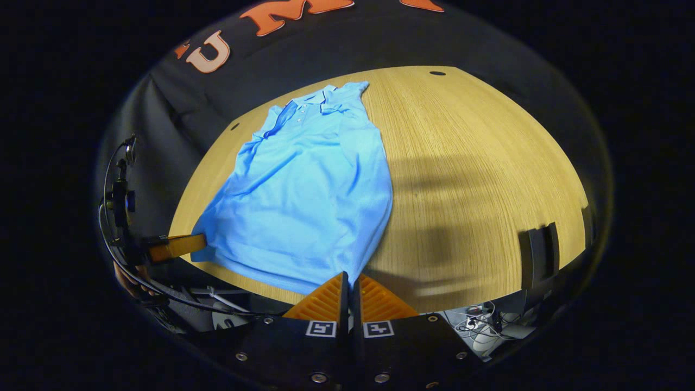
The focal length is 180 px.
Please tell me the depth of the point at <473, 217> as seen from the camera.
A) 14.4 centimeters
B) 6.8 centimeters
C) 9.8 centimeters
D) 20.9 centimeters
A) 14.4 centimeters
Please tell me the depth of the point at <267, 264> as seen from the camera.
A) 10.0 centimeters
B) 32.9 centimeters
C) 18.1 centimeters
C) 18.1 centimeters
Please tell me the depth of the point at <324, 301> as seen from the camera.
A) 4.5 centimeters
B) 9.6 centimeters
B) 9.6 centimeters
